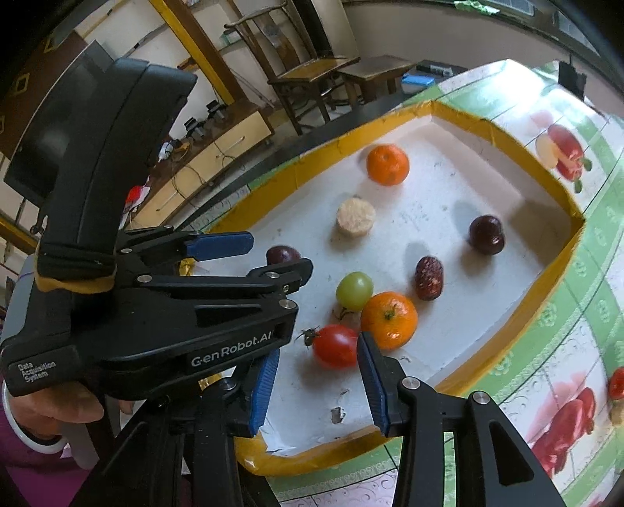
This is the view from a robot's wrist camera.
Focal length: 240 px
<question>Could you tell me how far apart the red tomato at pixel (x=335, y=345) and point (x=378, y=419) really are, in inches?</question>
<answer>~3 inches</answer>
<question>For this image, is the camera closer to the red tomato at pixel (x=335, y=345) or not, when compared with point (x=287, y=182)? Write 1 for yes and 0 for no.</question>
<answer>1</answer>
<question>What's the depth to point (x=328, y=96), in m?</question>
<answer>That's 1.44 metres.</answer>
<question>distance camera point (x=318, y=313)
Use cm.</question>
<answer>Roughly 18 centimetres from the viewpoint.</answer>
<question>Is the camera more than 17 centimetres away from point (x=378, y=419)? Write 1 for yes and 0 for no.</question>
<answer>0</answer>
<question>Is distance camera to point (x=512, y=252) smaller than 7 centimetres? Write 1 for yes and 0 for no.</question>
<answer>0</answer>
